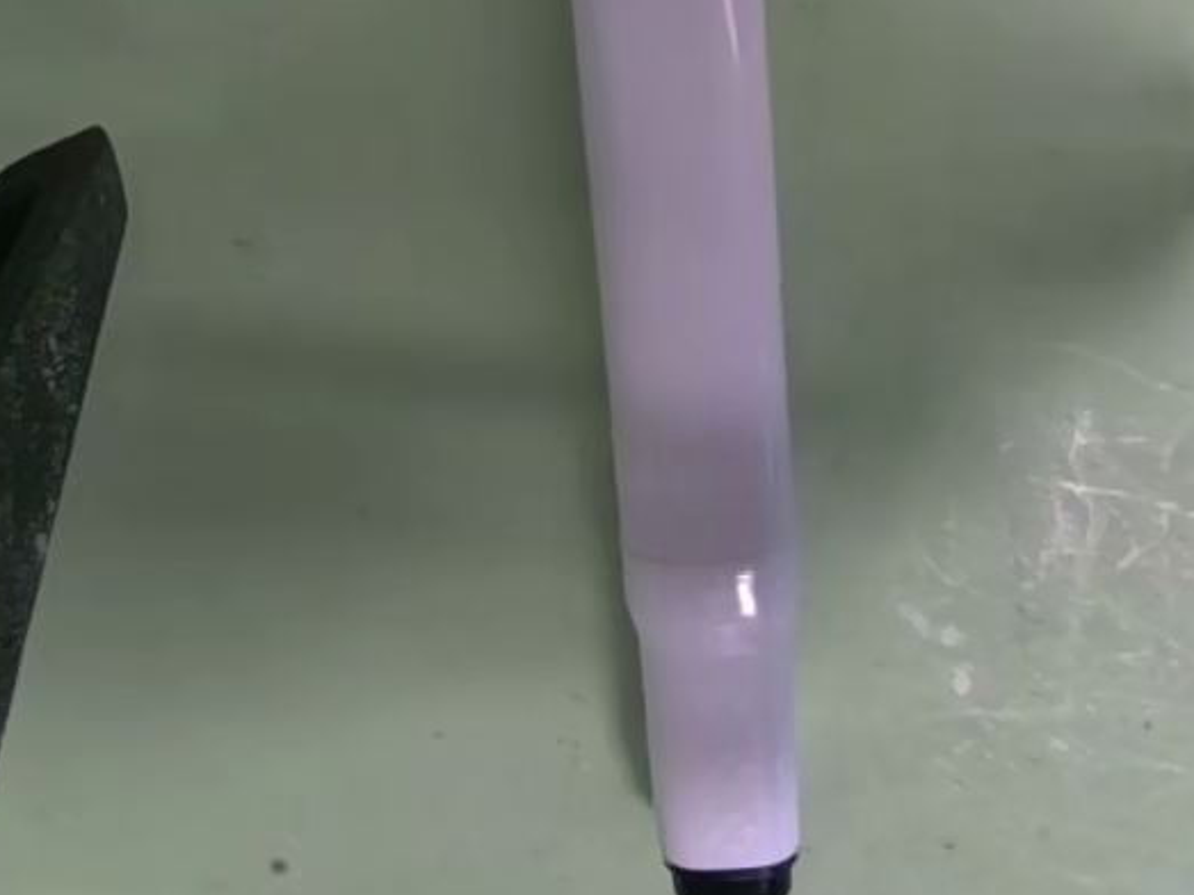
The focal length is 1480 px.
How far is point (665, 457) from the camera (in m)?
0.128
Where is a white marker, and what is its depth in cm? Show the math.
Location: (672, 94)
Opposite edges: (586, 160), (773, 146)
Size in the image = sqrt((773 - 586)^2 + (160 - 146)^2) = 188 px
Physical size ≈ 1.6 cm
Distance from the camera = focal length * physical size / size in the image = 1480 * 1.6 / 188 = 12.6 cm
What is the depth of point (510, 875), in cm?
15.1
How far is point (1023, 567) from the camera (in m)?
0.144
